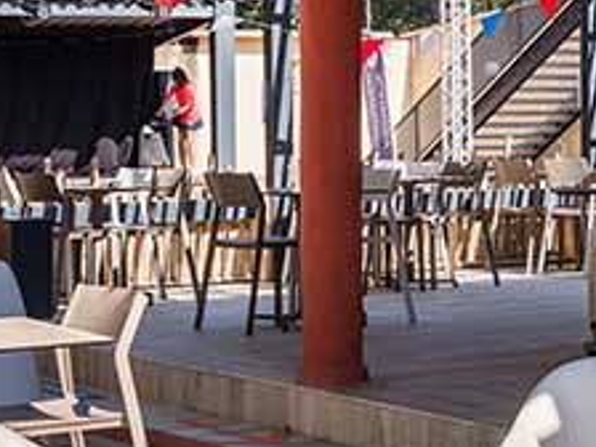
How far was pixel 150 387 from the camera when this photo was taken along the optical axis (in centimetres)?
868

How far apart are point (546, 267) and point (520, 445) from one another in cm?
1098

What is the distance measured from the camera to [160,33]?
28.6 meters

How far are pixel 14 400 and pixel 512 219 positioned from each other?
8241 mm

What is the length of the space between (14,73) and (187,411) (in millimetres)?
20679

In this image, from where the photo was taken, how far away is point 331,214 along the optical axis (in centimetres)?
762

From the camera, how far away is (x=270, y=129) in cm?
1923

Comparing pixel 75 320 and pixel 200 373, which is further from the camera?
pixel 200 373

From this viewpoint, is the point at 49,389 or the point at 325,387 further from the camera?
the point at 49,389

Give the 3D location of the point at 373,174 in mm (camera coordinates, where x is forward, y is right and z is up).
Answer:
(11165, 426, 277)

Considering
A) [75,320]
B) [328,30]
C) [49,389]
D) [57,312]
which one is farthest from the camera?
[57,312]

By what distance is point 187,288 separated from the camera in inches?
516

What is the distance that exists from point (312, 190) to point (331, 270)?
32cm

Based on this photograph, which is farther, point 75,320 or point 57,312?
point 57,312

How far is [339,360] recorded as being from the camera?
7.57 metres

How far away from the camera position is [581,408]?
3459 mm

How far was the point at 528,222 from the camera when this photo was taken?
14.3 metres

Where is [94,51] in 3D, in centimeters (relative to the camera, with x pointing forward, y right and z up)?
(2882, -295, 249)

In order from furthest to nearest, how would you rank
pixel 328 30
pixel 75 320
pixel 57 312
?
1. pixel 57 312
2. pixel 328 30
3. pixel 75 320

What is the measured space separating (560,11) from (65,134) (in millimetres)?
8044

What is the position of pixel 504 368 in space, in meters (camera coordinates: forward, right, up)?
(8.00, 0.83, -0.58)

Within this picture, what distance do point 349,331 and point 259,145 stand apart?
21.2m

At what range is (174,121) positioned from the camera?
23.5 m
